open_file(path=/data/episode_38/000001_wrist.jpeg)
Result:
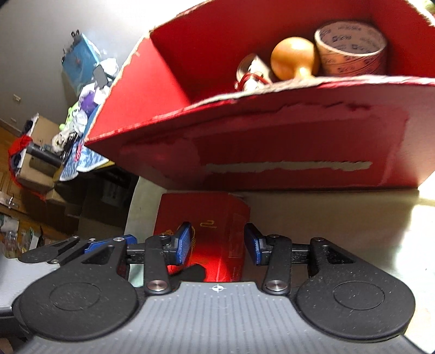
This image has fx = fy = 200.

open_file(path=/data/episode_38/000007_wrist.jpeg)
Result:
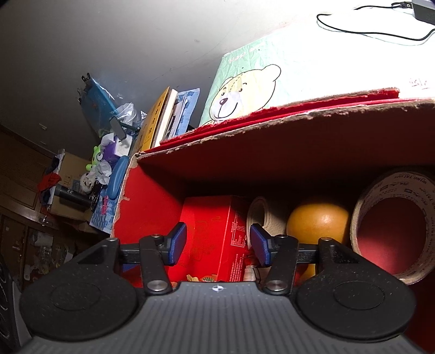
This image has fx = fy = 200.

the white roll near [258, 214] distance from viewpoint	20.3 centimeters
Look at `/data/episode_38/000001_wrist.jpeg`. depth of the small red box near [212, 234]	15.7 centimeters
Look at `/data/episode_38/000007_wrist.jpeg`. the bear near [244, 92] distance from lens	34.6 centimeters
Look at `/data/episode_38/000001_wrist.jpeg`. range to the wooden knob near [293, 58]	17.6 centimeters
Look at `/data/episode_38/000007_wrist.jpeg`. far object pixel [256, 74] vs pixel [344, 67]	pixel [256, 74]
